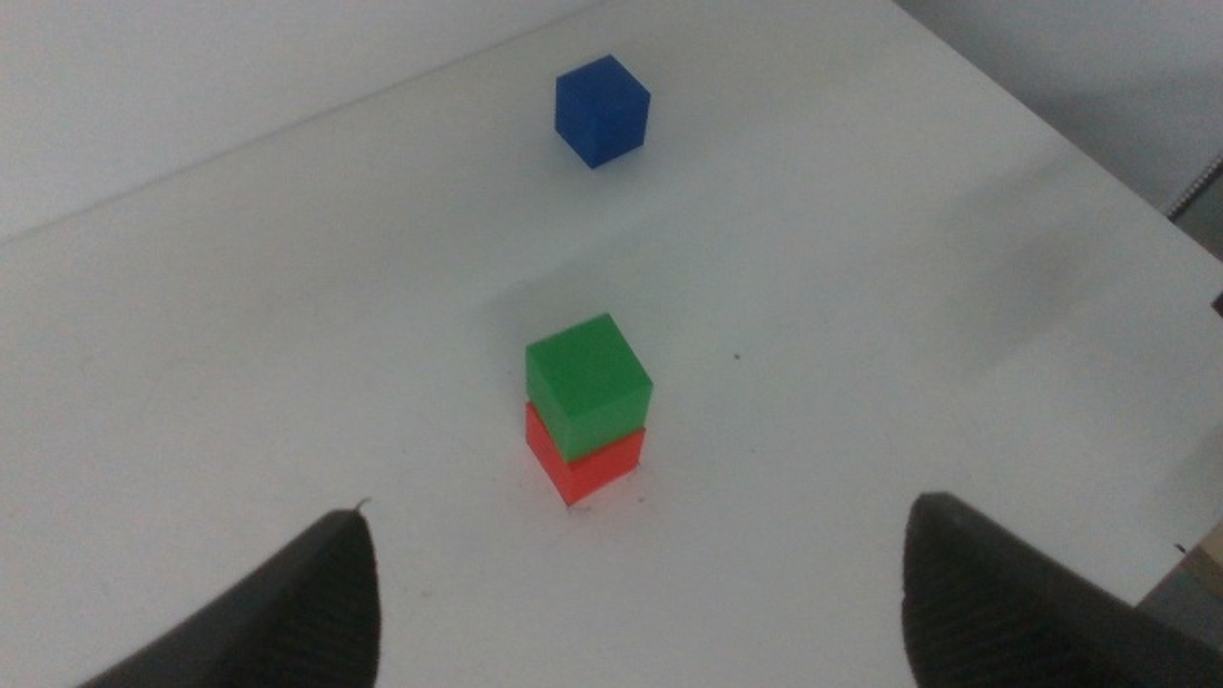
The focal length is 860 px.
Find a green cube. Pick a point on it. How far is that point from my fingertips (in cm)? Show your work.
Where the fingertips would meet: pixel (648, 556), depth ≈ 11.9 cm
Green cube: pixel (587, 381), depth ≈ 43.3 cm
Ahead = object depth - fingertip depth = 43.3 - 11.9 = 31.4 cm
Right of the fingertips ≈ -2.0 cm
Down from the fingertips ≈ -1.2 cm
Distance = √(ahead² + right² + down²) = √(31.4² + (-2.0)² + (-1.2)²) = 31.5 cm
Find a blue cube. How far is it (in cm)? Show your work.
Pixel: (600, 94)
Opposite edges: (582, 68), (622, 152)
Apparent size = √((622 - 582)² + (152 - 68)²) = 93 px
True size ≈ 6.7 cm
Depth = focal length · true size / apparent size = 860 · 6.7 / 93 = 62.0 cm
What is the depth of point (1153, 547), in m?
0.52
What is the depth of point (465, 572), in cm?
48.8
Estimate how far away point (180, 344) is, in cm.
55.8
